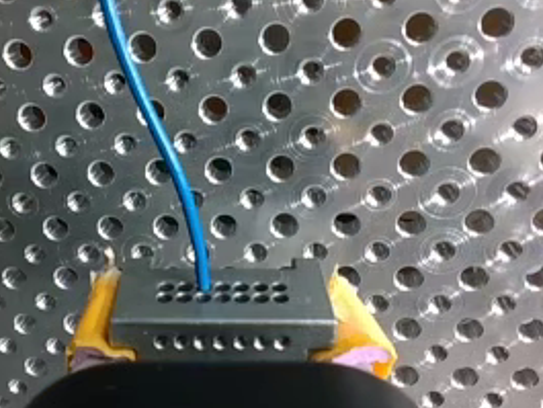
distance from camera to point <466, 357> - 0.222 m
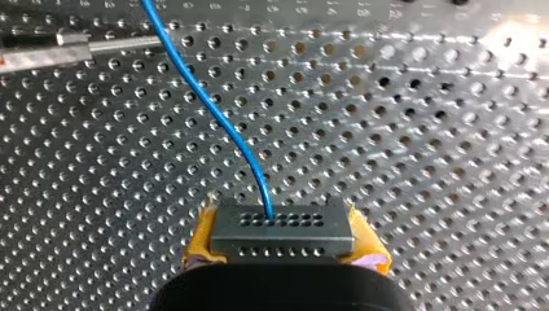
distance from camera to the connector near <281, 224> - 0.126 m
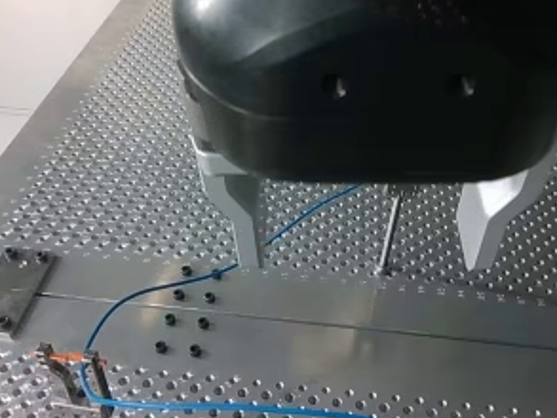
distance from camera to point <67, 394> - 0.346 m
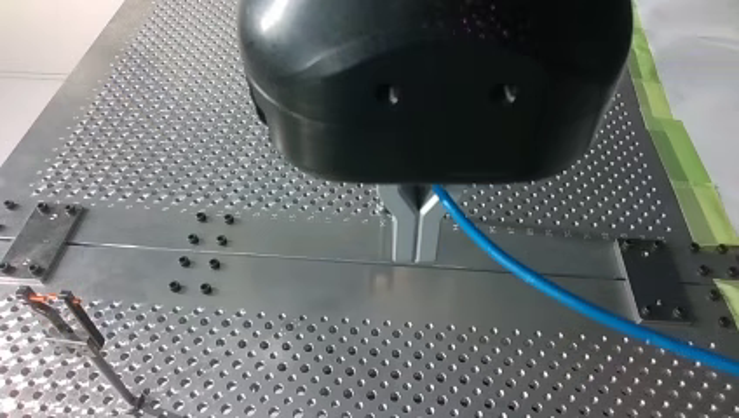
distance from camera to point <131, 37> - 0.807 m
